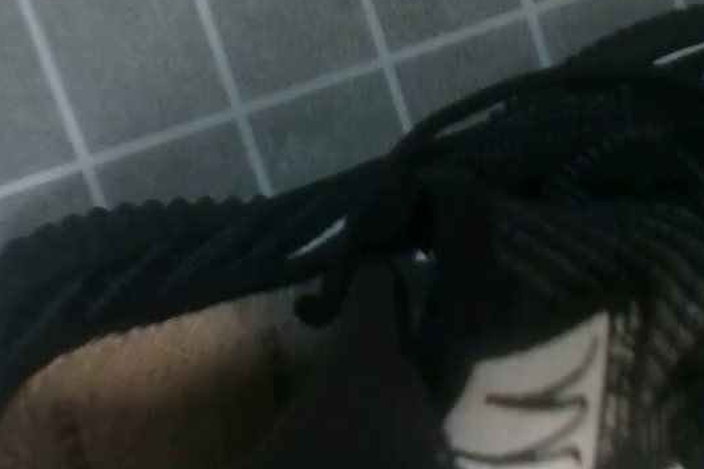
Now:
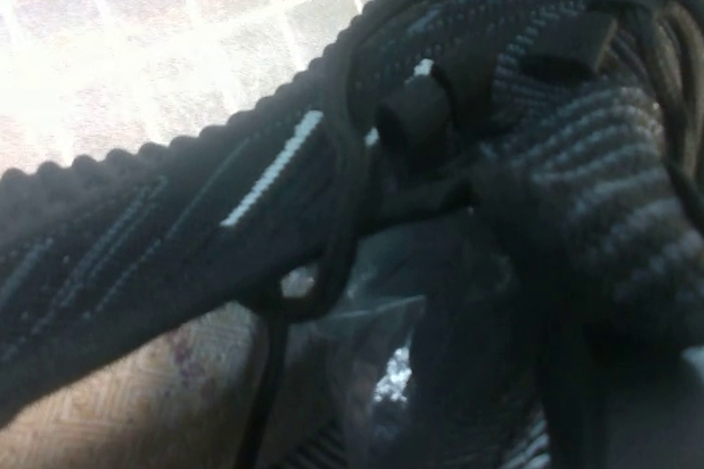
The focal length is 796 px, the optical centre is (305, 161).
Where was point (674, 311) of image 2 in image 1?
on the gripper
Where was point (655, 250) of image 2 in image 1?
moved
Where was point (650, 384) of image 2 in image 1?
on the gripper
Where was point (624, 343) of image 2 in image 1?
on the gripper
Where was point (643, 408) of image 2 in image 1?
on the gripper
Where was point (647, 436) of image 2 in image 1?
on the gripper
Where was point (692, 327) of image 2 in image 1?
on the gripper
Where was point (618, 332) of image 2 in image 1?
on the gripper
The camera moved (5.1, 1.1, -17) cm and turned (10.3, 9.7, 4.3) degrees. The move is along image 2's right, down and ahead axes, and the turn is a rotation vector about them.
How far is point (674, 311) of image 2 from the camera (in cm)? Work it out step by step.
Match in image 1: it moves with the camera, so can't triangulate
Depth ≈ 8.8 cm
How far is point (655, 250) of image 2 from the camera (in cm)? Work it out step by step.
Match in image 1: it moved, so can't triangulate
Depth ≈ 9.0 cm
